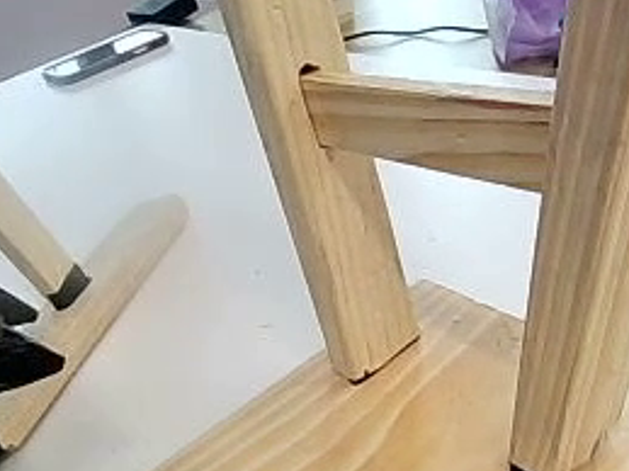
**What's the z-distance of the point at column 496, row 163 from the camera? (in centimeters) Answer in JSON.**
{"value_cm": 19.7}

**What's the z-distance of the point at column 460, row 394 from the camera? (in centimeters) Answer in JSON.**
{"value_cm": 27.0}

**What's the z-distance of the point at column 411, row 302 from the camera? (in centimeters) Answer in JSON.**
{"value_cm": 32.5}

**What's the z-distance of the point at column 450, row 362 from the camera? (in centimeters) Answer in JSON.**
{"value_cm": 28.7}

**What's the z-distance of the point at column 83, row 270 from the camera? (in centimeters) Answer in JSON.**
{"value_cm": 48.1}

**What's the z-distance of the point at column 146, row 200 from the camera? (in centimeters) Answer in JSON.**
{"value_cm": 56.1}

